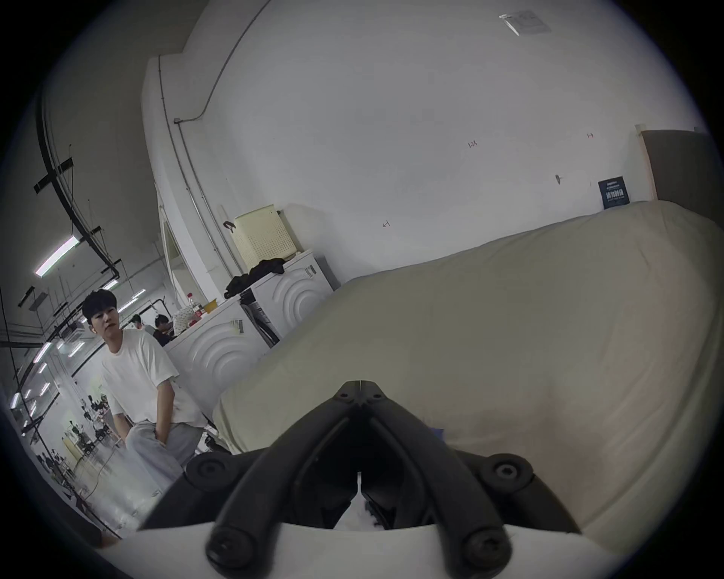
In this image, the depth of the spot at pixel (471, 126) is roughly 28.0in.
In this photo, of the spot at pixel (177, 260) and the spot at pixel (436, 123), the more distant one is the spot at pixel (177, 260).
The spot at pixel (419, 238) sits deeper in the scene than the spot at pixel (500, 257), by 18.8in.
